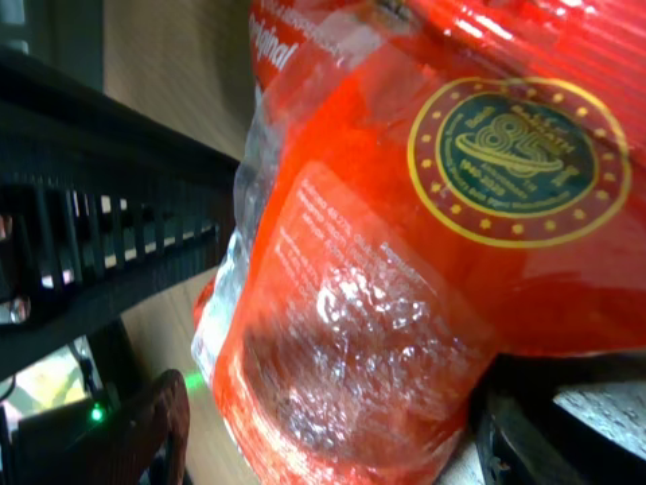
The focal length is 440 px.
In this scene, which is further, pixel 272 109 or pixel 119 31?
pixel 119 31

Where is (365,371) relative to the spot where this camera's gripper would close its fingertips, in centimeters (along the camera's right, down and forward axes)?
(0.8, -1.2, -2.0)

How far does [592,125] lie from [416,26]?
0.037m

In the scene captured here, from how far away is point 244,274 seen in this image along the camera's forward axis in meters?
0.110

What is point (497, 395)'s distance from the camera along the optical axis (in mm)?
83

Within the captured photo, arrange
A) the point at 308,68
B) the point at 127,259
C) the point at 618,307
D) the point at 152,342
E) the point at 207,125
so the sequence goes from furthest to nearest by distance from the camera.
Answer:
the point at 152,342 → the point at 207,125 → the point at 127,259 → the point at 308,68 → the point at 618,307

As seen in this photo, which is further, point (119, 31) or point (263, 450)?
point (119, 31)

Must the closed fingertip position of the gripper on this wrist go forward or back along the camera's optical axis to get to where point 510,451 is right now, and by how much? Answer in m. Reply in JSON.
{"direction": "back", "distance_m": 0.017}

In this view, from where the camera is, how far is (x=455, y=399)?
7.2 cm

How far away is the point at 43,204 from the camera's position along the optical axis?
93 millimetres

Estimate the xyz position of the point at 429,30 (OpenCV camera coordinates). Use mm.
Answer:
(20, -40, 82)

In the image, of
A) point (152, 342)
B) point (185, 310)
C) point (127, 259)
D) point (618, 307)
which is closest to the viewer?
point (618, 307)

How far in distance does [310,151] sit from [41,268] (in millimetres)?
69

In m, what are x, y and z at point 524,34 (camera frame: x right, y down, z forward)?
(0.033, -0.034, 0.070)

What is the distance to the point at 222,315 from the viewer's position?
116mm

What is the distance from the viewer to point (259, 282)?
0.292 feet

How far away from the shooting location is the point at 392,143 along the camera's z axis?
2.81 inches

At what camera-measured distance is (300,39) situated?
8.7 centimetres

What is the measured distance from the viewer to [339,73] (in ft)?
0.264

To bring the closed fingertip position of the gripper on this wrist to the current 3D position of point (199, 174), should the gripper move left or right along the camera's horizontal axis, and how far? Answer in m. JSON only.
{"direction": "left", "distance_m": 0.032}

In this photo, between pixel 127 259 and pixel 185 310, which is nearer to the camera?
pixel 127 259

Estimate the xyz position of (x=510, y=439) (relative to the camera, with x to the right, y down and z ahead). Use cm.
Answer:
(3.3, 3.5, 7.7)

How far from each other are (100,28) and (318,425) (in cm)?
31.1

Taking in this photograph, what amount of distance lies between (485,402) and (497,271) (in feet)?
0.124

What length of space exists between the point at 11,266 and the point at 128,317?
29.5cm

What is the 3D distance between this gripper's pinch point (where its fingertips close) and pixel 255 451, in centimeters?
2.0

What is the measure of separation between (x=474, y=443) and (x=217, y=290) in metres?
0.075
